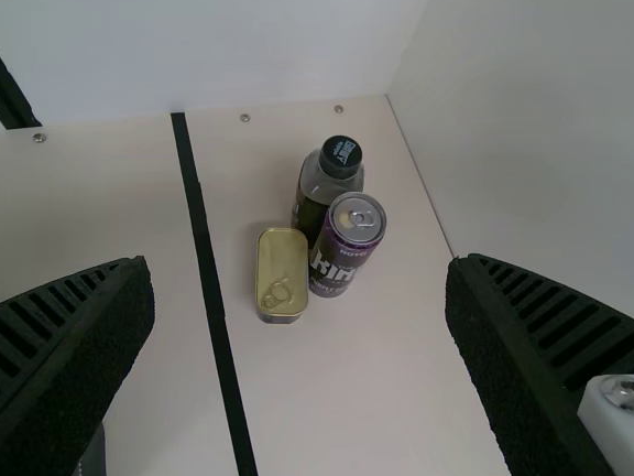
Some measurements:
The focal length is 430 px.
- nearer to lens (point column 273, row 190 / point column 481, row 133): point column 481, row 133
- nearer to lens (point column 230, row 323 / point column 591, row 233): point column 591, row 233
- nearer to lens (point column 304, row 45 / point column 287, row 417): point column 287, row 417
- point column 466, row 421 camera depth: 483mm
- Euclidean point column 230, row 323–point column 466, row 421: 289mm
